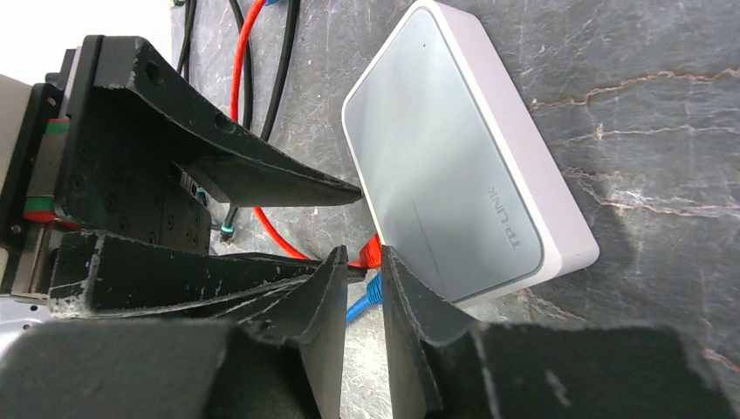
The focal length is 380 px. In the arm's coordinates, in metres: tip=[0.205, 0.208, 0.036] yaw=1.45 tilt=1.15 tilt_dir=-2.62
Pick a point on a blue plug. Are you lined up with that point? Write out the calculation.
Blue plug: at (371, 298)
Going straight down, the gripper lands at: (365, 254)
Error right in the image ≈ -0.023 m
Error up in the image ≈ -0.027 m
Image right, in the arm's axes = (cos(yaw), sin(yaw)) = (cos(1.45), sin(1.45)) = (0.121, 0.993)
Image up, in the arm's axes = (-sin(yaw), cos(yaw)) = (-0.993, 0.121)
Move = error right × image right + error up × image up = -0.023 × (0.121, 0.993) + (-0.027) × (-0.993, 0.121) = (0.024, -0.026) m
New position = tip + move = (0.205, 0.208) + (0.024, -0.026) = (0.229, 0.182) m
Distance to move = √(0.024² + (-0.026)²) = 0.035 m
Lined up (within 0.02 m)? 0.035 ≥ 0.02, so no
